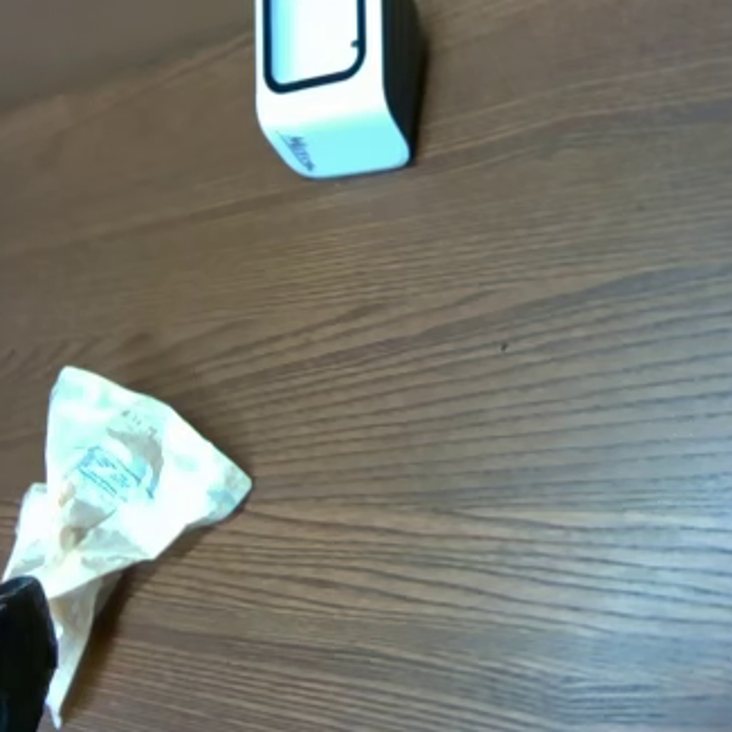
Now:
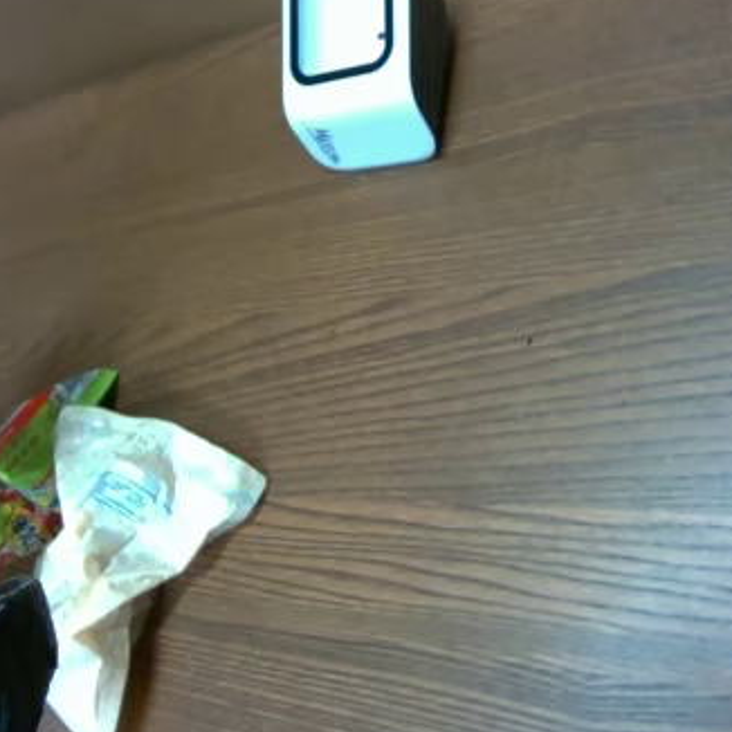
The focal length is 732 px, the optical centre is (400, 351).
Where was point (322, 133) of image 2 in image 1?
[296, 141]
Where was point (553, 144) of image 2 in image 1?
[526, 151]
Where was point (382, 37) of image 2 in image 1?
[355, 44]
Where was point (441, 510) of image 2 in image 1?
[418, 516]
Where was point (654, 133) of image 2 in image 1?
[625, 140]
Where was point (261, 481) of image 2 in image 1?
[245, 483]
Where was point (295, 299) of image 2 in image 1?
[271, 307]
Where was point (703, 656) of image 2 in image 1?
[678, 657]
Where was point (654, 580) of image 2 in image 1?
[629, 582]
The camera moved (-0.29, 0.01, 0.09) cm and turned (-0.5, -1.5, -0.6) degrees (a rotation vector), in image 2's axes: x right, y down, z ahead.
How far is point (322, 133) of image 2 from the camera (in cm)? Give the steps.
In image 1: (296, 141)
Lens distortion: small
Without the rotation = (296, 141) rotated by (0.5, 1.5, 0.6) degrees = (317, 134)
Shift in x = 317 - 322 = -5 px, too small to triangulate
Estimated depth ~ 45.1 cm
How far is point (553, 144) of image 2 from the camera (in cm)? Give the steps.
In image 1: (526, 151)
Lens distortion: small
Without the rotation = (526, 151) rotated by (0.5, 1.5, 0.6) degrees = (548, 145)
Shift in x = 548 - 553 = -5 px, too small to triangulate
Estimated depth ~ 42.1 cm
